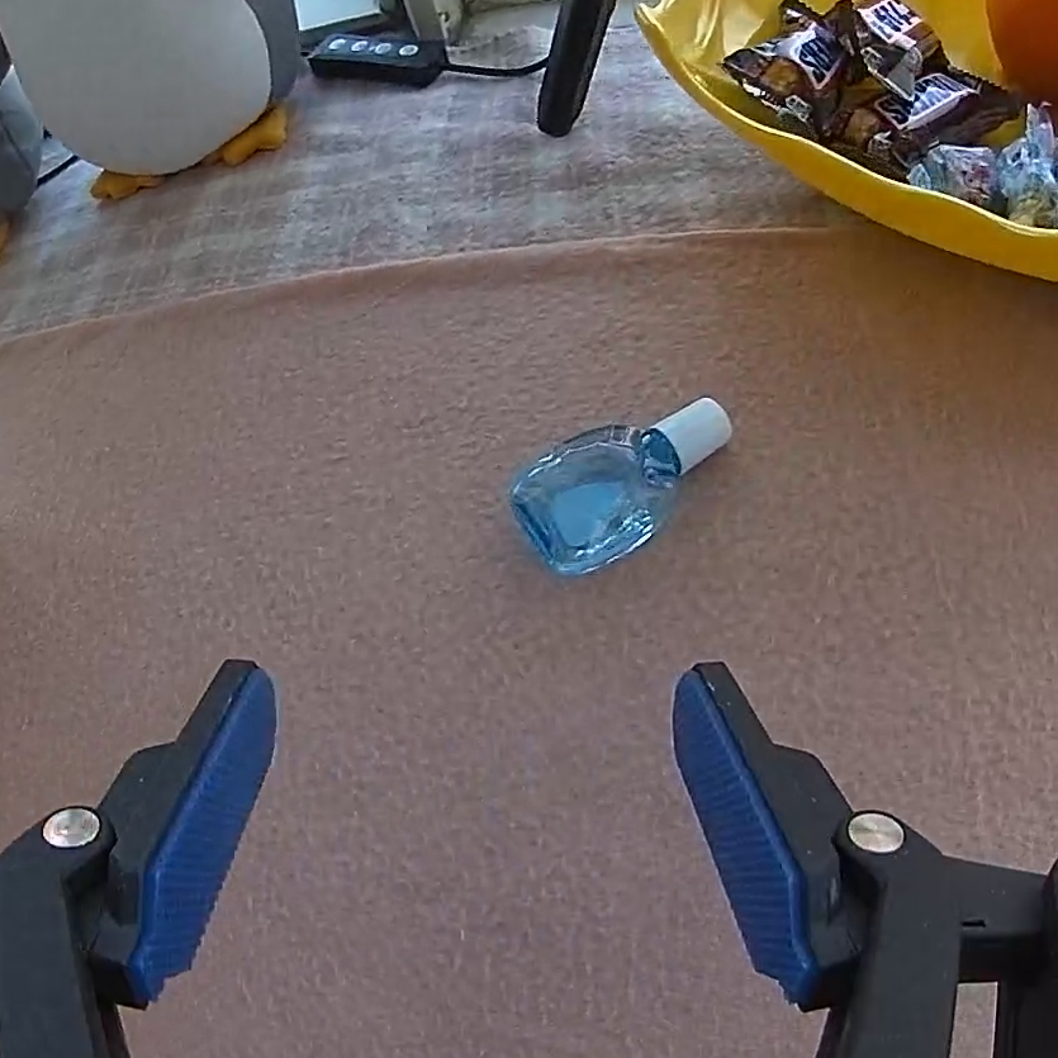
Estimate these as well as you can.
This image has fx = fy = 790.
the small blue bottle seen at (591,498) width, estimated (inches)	1.1
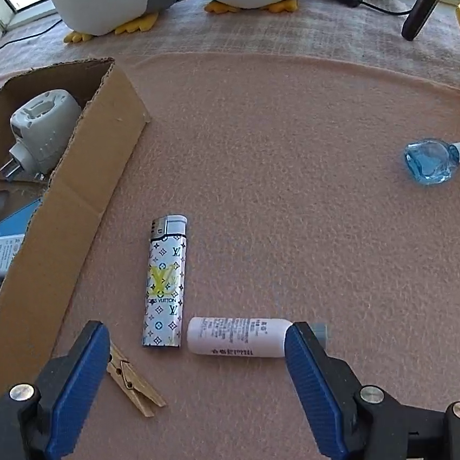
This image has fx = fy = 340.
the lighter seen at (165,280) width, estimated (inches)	0.9
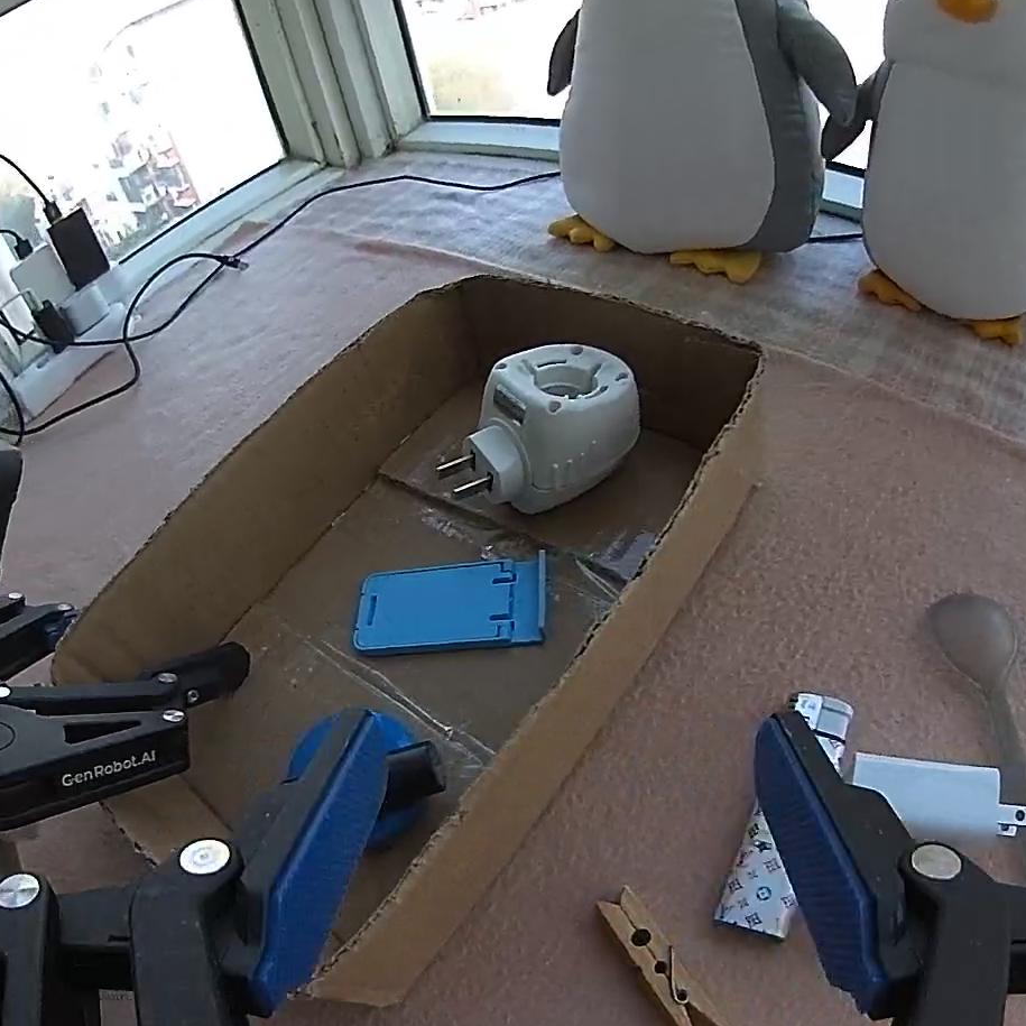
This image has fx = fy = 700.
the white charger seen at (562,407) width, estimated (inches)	2.3
